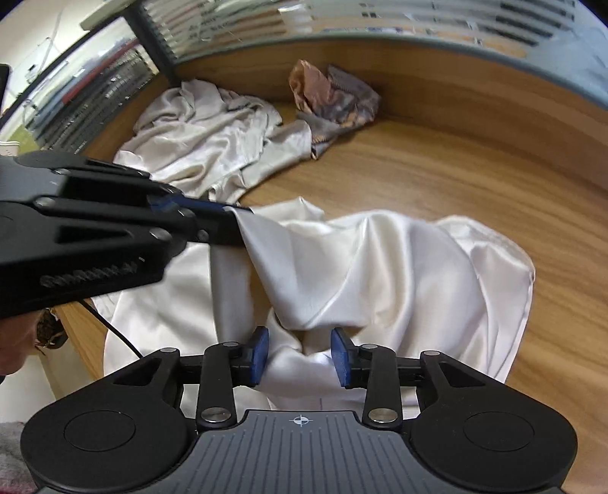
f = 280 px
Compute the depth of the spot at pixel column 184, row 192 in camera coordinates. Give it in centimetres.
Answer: 41.6 centimetres.
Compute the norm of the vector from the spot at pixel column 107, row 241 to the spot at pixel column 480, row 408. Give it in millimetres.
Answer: 112 millimetres.
